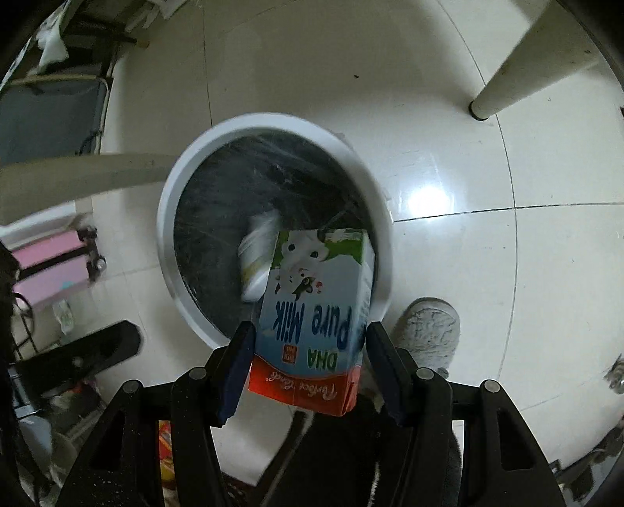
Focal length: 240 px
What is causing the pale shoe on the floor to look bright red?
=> Nothing; the shoe is grey.
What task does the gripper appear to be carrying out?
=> Putting a carton in a trash bin
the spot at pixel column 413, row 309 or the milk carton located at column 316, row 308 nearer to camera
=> The milk carton located at column 316, row 308.
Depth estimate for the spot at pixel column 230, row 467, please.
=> 100.7 centimeters.
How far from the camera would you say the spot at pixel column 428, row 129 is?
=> 33.2 centimeters.
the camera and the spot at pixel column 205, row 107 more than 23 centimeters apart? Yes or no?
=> Yes.
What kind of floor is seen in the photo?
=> The floor is covered in shiny, pale tiles.
